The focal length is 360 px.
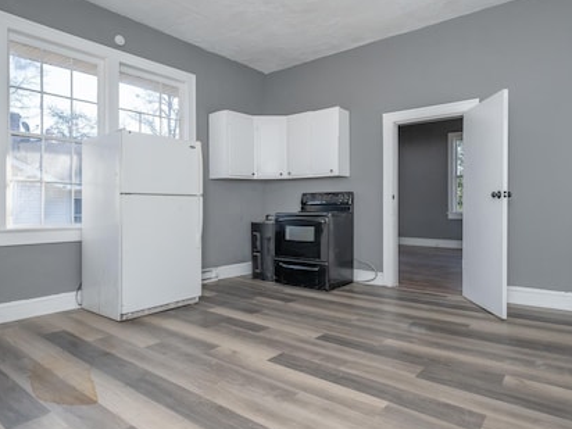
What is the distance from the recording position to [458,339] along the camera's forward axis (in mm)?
2345

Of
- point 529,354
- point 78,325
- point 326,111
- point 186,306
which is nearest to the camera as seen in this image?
point 529,354

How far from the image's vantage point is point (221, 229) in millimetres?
4290

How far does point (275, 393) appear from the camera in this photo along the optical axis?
1.70 meters

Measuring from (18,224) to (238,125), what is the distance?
231cm

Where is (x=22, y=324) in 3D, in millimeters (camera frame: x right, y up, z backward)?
(-1909, -789, -2647)

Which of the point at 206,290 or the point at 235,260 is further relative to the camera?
the point at 235,260

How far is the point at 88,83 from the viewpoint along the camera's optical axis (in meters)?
3.17

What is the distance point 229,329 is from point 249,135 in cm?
244

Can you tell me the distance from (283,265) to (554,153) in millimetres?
2651

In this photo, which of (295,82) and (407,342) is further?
(295,82)

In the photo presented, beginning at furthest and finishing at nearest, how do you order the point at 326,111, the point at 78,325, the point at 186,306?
the point at 326,111 → the point at 186,306 → the point at 78,325

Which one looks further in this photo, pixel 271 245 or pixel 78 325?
pixel 271 245

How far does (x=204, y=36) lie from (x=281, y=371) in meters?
3.35

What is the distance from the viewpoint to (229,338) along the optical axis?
2386 millimetres

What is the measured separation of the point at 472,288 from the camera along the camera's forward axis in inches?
125

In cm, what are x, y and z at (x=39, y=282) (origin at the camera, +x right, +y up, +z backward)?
(-194, -53, -286)

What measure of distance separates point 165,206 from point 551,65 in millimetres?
3354

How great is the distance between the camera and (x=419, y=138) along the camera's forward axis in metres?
7.47

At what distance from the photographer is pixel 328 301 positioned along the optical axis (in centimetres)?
326

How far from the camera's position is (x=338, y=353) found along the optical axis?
2143mm

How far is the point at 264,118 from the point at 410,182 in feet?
14.7

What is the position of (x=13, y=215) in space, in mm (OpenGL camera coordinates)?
(-2091, -5, -2760)
